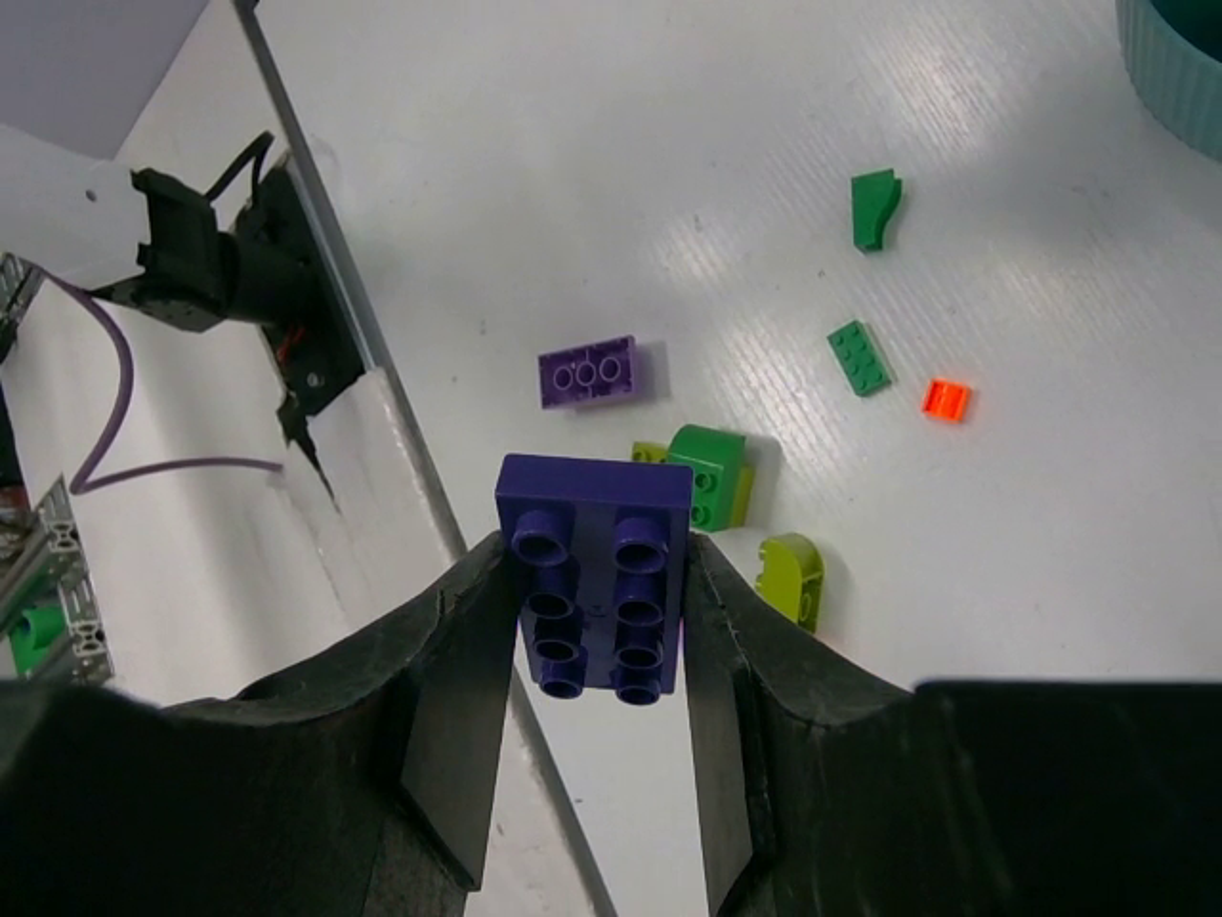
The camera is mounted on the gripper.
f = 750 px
- What horizontal direction, left or right, takes the dark green square plastic brick @ x=850, y=342 to the purple lego @ x=587, y=373 in this picture?
- Left
- Quick one: the purple lego @ x=587, y=373 wider than 0.063 m? Reply YES or NO.
- NO
